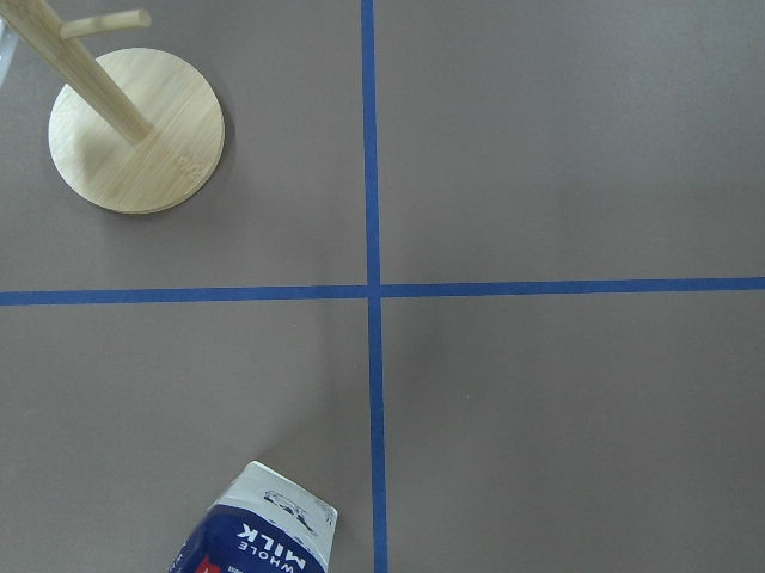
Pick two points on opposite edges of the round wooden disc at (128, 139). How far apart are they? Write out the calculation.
True size: about 12.6 cm
Opposite edges: (73, 188), (202, 77)
Size in pixels = sqrt((202 - 73)^2 + (188 - 77)^2) = 170 px
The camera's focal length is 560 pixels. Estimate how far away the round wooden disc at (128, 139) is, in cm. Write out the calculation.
Distance from the camera = focal length * true size / size in pixels = 560 * 12.6 / 170 = 41.5 cm
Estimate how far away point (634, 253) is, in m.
0.44
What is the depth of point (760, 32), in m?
0.47
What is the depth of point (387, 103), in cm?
43.9
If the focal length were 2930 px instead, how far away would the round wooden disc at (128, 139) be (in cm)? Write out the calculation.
Distance from the camera = focal length * true size / size in pixels = 2930 * 12.6 / 170 = 217.2 cm
